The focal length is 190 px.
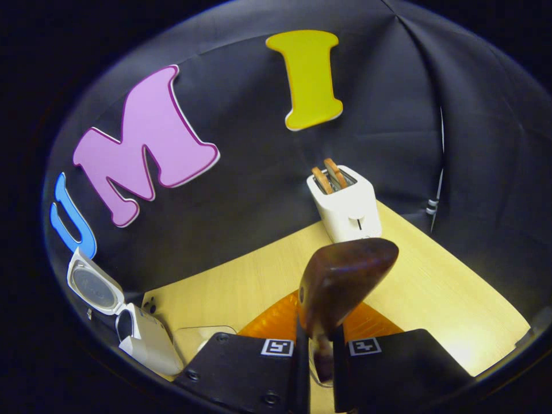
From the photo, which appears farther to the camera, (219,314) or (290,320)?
(219,314)

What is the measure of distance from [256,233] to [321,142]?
0.348 m

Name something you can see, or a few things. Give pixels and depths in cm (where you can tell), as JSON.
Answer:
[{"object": "cooker", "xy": [137, 328]}, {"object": "rice box", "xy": [196, 338]}, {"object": "white toaster", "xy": [347, 201], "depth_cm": 34.5}, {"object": "wooden table", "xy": [449, 299], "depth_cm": 18.1}]

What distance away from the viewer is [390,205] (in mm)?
552

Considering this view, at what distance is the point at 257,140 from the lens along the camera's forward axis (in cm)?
38.8

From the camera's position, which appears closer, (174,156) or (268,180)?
(174,156)

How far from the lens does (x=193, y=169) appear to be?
0.361 meters

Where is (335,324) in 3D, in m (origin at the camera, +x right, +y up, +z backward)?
(0.025, -0.065, -0.069)

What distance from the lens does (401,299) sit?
0.809ft

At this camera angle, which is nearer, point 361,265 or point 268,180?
point 361,265

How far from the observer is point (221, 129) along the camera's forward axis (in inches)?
13.36

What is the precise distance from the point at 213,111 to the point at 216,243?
1.320 ft

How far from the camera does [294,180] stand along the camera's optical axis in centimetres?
48.8

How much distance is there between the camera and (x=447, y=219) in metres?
0.416

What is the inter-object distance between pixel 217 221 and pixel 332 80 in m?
0.499

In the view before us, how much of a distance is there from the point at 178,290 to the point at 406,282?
0.725 metres

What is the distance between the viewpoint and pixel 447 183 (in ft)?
1.249

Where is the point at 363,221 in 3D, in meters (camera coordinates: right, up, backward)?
(0.184, -0.035, -0.360)
